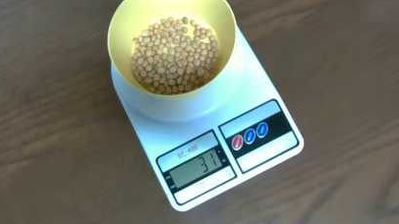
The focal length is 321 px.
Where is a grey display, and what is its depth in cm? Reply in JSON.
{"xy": [198, 161], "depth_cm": 32.8}
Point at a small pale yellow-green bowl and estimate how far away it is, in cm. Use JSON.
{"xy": [119, 27], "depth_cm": 30.5}
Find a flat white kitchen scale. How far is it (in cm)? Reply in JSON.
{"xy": [251, 80], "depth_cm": 33.7}
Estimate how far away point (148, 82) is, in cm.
31.9
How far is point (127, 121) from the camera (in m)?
0.364
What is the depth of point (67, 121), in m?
0.370
